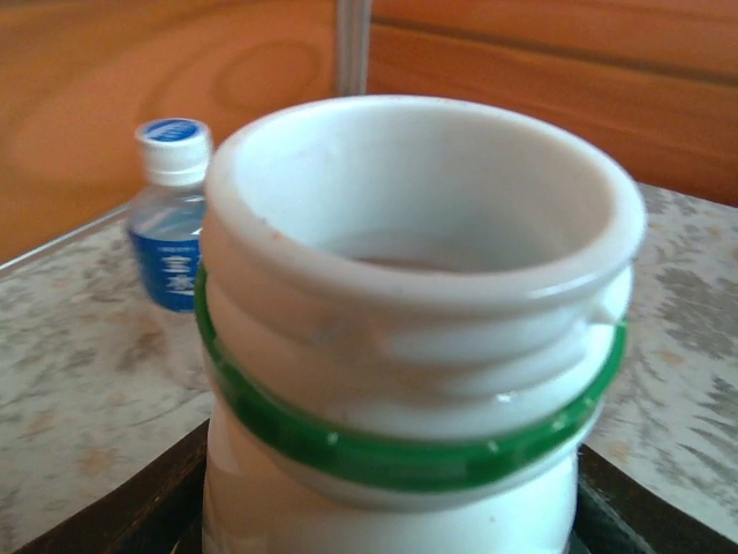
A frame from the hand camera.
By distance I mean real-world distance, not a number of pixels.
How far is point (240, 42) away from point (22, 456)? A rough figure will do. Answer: about 49 cm
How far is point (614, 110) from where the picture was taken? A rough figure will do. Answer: about 58 cm
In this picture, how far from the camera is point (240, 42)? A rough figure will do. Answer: about 55 cm
